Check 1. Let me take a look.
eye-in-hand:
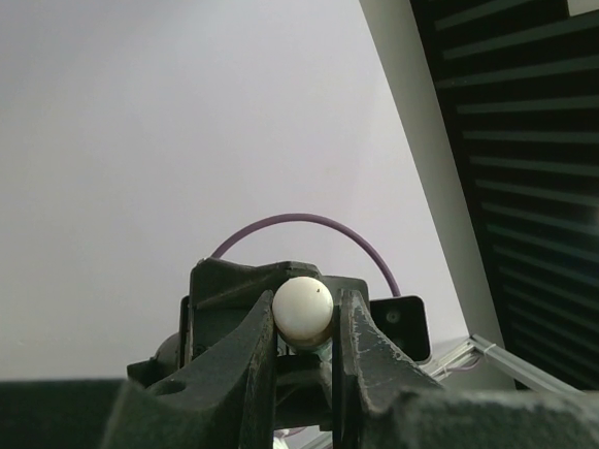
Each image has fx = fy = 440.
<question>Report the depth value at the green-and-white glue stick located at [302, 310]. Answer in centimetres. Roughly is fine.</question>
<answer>Measured from the camera, the green-and-white glue stick located at [302, 310] is 12 cm away.</answer>
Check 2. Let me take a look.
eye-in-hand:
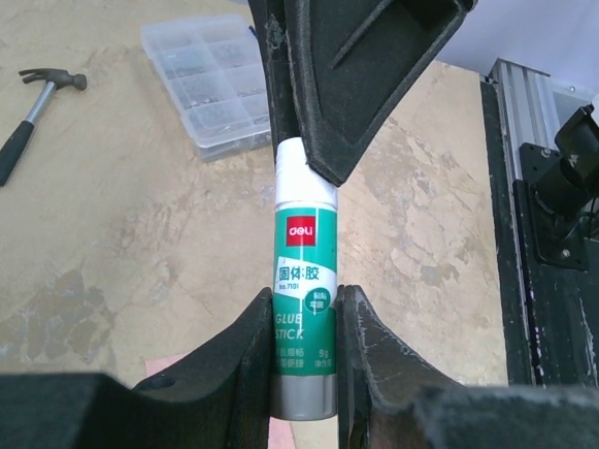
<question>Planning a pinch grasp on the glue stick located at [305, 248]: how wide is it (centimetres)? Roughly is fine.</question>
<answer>The glue stick located at [305, 248] is roughly 2 cm across.</answer>
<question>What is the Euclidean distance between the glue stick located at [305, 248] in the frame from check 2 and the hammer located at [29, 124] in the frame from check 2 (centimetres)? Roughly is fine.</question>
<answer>The distance from the glue stick located at [305, 248] in the frame from check 2 to the hammer located at [29, 124] in the frame from check 2 is 48 cm.</answer>
